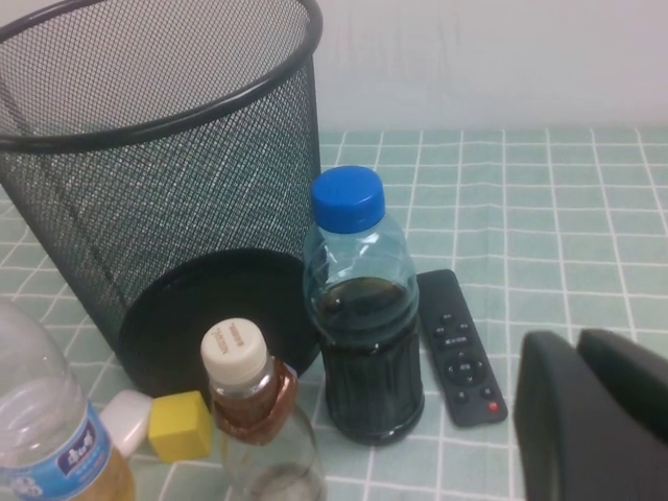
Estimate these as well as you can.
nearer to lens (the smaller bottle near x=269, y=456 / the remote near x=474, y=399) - The smaller bottle.
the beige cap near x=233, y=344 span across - 3 centimetres.
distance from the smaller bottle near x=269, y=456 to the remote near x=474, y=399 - 20 centimetres.
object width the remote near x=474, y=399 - 4 centimetres.
